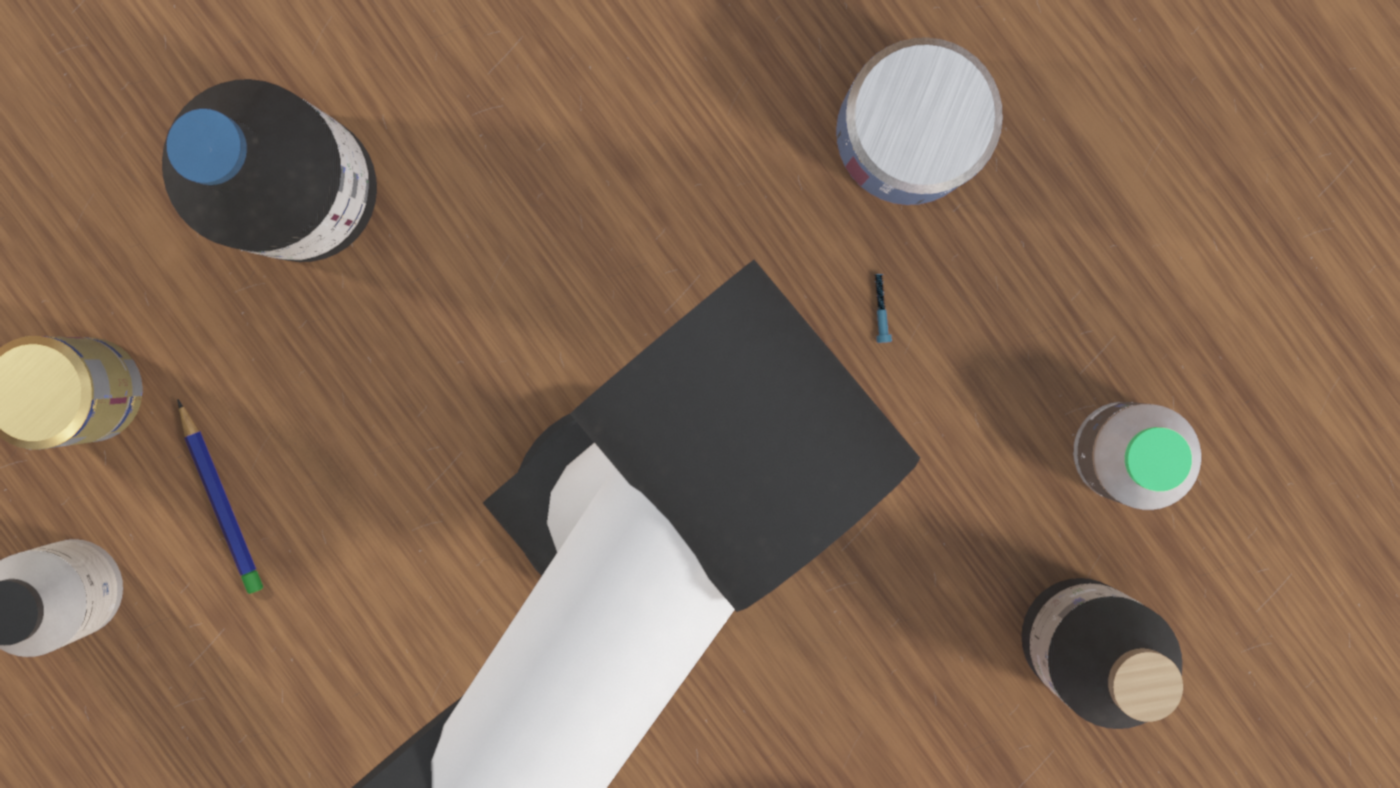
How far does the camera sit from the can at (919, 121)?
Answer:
The depth is 1.40m.
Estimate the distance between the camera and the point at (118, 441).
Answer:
Maybe 1.51m.
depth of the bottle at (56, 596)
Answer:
Somewhere near 1.39m.
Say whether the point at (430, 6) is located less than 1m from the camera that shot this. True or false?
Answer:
false
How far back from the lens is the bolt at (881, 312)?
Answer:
Looks like 1.50m.
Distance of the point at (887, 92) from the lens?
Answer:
The camera is 1.40m from the point at (887, 92).
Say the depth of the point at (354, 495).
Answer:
It's about 1.51m away.
